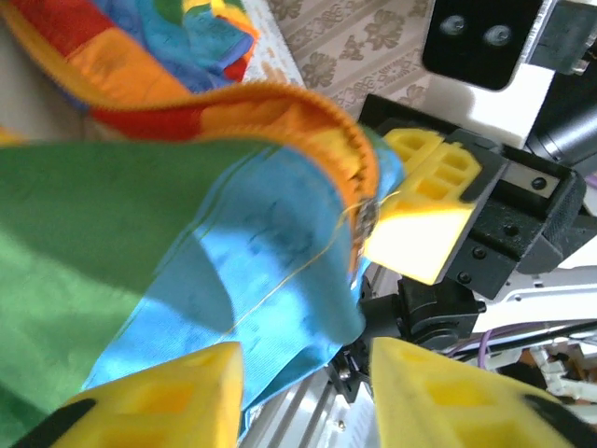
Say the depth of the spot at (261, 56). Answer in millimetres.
532mm, roughly.
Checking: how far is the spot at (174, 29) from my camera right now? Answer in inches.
The spot at (174, 29) sits about 13.2in away.
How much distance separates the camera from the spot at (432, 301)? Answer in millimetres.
Approximately 383mm.
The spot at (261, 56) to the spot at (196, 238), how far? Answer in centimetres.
Around 50.6cm.
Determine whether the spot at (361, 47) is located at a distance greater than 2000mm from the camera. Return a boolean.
False
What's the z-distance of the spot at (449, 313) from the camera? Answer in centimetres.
The spot at (449, 313) sits about 37.0cm away.
